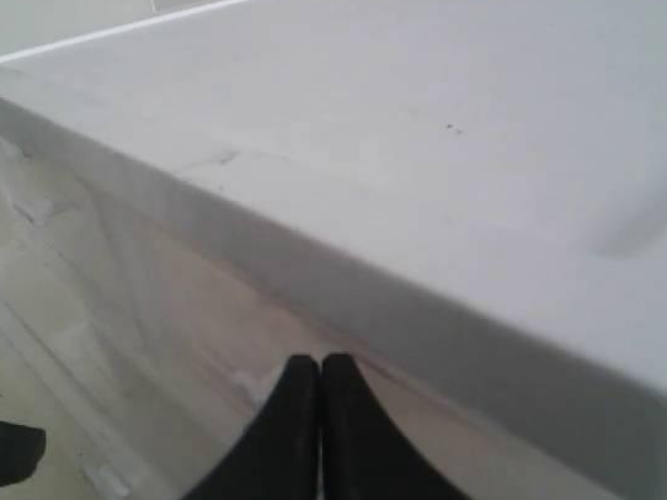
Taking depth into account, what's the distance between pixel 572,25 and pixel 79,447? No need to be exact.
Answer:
Roughly 36 cm.
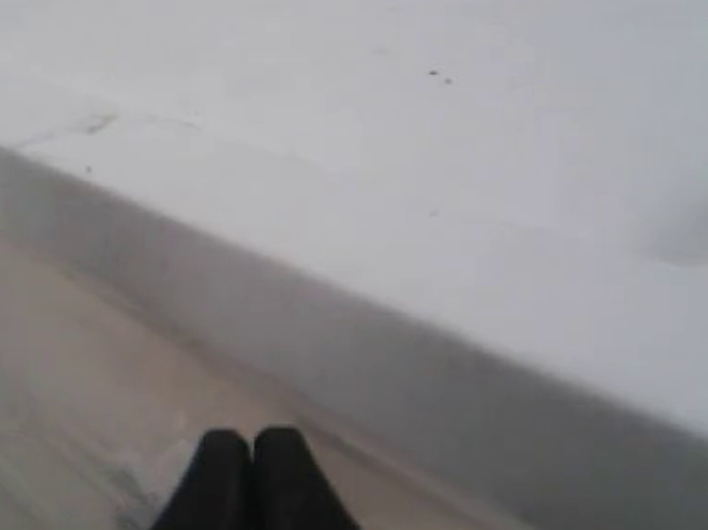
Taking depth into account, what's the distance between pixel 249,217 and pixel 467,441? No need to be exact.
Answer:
Roughly 3 cm.
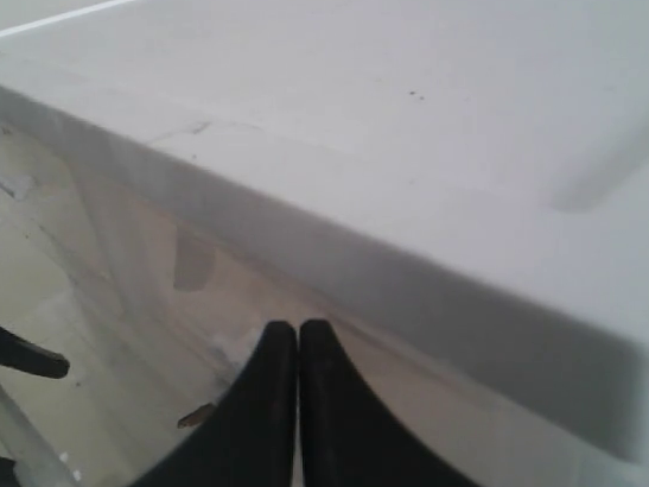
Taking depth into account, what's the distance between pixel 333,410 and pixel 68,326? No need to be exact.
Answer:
Roughly 43 cm.
